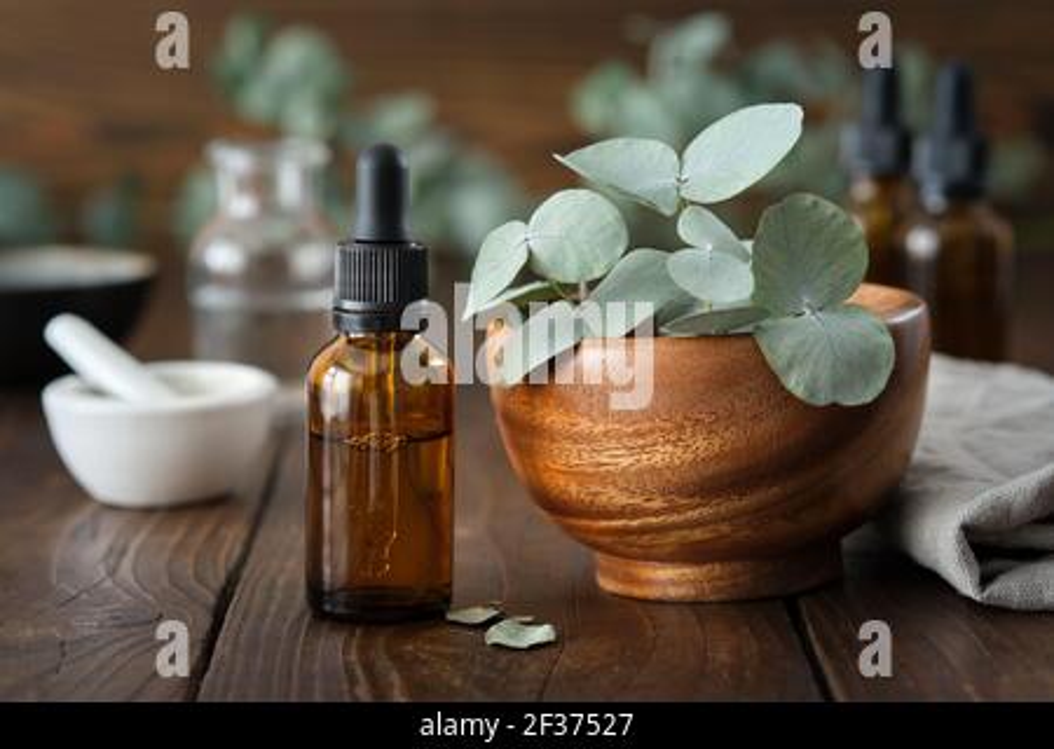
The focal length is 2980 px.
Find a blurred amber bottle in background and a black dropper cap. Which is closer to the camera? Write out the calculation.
Blurred amber bottle in background: at (959, 230), depth ≈ 95.1 cm
Black dropper cap: at (380, 249), depth ≈ 65.6 cm
Depths: 65.6 < 95.1
Answer: black dropper cap
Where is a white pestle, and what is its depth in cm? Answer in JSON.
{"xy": [104, 361], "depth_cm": 79.8}
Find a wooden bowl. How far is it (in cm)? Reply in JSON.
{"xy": [717, 464], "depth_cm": 65.9}
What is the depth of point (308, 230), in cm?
98.2
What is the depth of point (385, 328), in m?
0.662
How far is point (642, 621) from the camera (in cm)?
67.3
